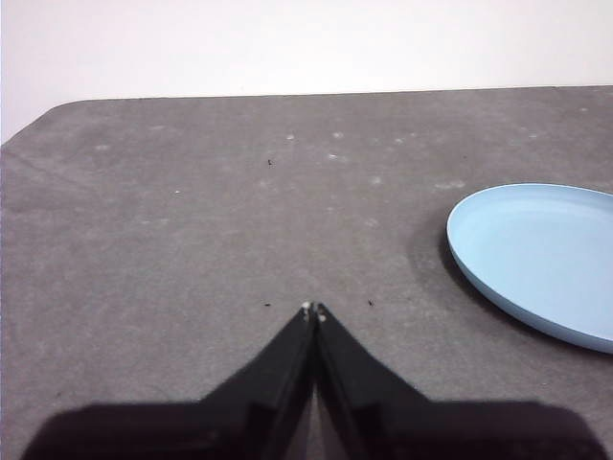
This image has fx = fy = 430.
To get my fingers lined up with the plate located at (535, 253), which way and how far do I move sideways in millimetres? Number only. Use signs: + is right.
177
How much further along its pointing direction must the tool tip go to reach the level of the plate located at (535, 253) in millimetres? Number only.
218
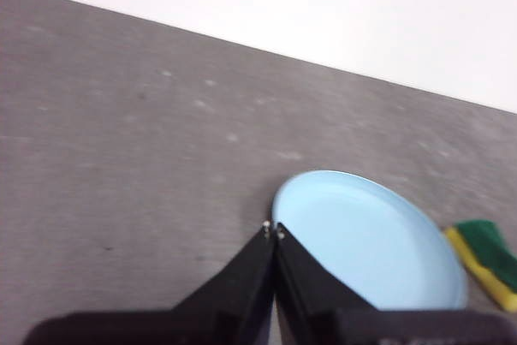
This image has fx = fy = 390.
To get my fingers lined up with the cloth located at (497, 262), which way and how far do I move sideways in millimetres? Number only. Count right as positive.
245
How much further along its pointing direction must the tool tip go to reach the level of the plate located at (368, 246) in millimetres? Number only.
246
